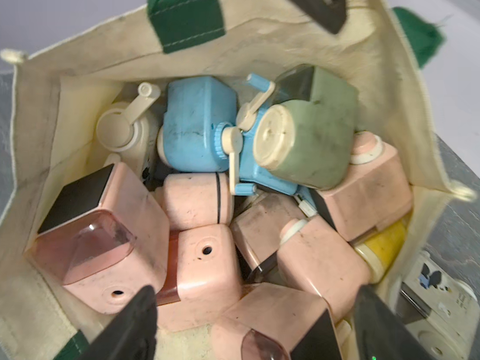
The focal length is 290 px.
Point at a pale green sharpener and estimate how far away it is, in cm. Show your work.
Position in the image: (303, 141)
Edge pixels: (292, 181), (327, 70)
Size in pixels = √((327 - 292)² + (181 - 70)²) = 116 px
True size ≈ 8.8 cm
Distance = focal length × true size / size in pixels = 290 × 8.8 / 116 = 22.0 cm
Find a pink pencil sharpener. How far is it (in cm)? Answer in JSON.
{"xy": [202, 288], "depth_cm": 22.5}
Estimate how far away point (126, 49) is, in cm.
16.3
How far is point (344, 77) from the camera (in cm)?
24.3
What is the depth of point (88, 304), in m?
0.20
